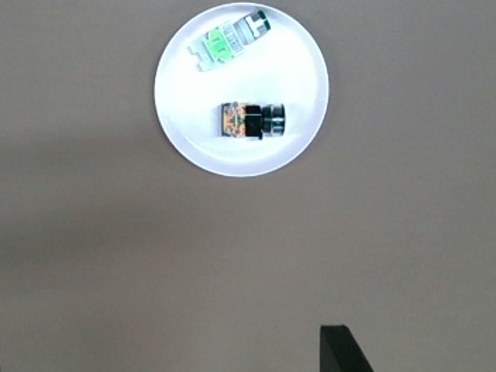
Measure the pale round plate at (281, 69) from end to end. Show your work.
True size ≈ 18.3 cm
Opposite edges: (240, 3), (240, 176)
Size in pixels = 176 − 3 = 173 px
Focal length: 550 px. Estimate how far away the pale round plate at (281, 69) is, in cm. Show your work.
Distance from the camera = focal length × true size ÷ size in pixels = 550 × 18.3 ÷ 173 = 58.2 cm
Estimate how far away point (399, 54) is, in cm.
58.7
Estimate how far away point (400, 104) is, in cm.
59.6
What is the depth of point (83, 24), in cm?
57.8
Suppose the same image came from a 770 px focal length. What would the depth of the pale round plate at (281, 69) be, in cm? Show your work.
Distance from the camera = focal length × true size ÷ size in pixels = 770 × 18.3 ÷ 173 = 81.5 cm
